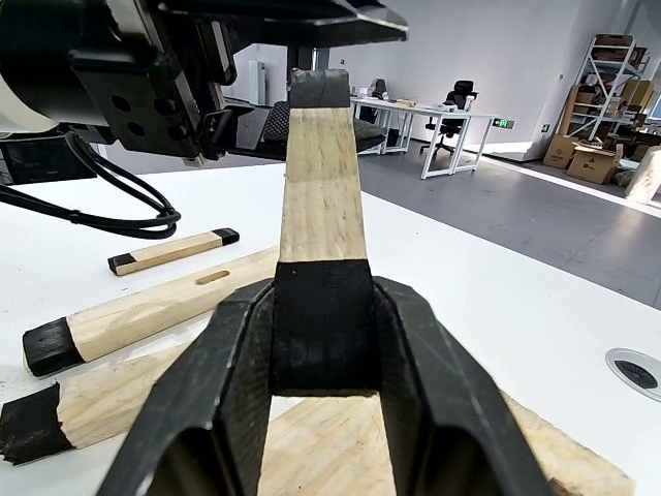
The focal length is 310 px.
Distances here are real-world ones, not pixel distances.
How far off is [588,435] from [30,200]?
1.158 feet

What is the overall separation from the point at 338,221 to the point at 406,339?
0.161ft

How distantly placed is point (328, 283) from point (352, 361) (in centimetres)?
2.2

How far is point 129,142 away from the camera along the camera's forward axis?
0.424 feet

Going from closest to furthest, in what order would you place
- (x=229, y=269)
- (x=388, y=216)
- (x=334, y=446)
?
(x=334, y=446) → (x=229, y=269) → (x=388, y=216)

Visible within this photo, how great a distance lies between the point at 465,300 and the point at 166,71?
0.31m

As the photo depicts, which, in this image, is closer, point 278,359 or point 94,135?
point 278,359

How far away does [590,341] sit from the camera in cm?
28.2

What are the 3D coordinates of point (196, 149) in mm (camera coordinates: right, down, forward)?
(-55, -49, 132)

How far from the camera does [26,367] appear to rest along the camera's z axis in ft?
0.66

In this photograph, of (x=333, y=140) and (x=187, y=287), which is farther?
(x=187, y=287)

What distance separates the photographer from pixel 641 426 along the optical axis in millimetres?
209

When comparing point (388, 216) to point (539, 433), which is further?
point (388, 216)

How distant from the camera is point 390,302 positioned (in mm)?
73

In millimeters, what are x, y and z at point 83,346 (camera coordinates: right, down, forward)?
(-156, 51, 200)

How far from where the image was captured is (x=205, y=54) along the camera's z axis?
0.454 ft

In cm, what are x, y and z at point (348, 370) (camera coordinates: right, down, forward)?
(0.5, 2.6, 7.8)

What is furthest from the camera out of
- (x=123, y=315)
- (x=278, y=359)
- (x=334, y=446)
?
(x=123, y=315)

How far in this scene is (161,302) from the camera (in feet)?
0.78

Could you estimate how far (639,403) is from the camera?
0.742ft

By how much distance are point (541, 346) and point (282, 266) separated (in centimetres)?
27.5

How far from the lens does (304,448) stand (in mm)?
152

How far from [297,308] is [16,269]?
0.35 m
